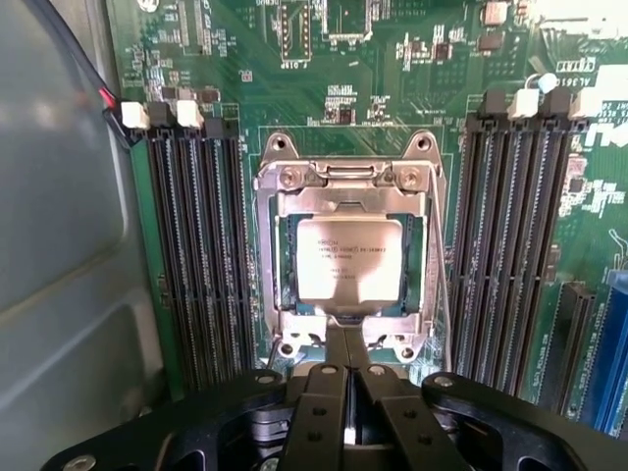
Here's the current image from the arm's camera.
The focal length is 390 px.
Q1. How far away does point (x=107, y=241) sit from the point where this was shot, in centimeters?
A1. About 15.2 centimeters.

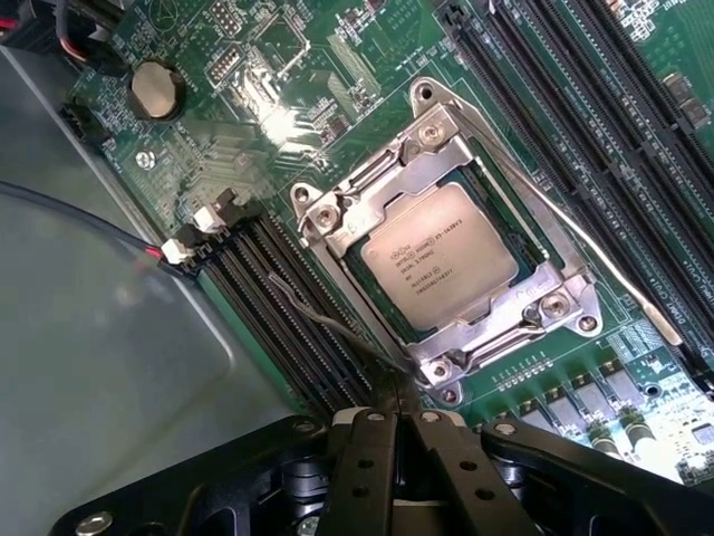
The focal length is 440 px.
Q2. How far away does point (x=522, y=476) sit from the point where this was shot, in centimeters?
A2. About 9.8 centimeters.

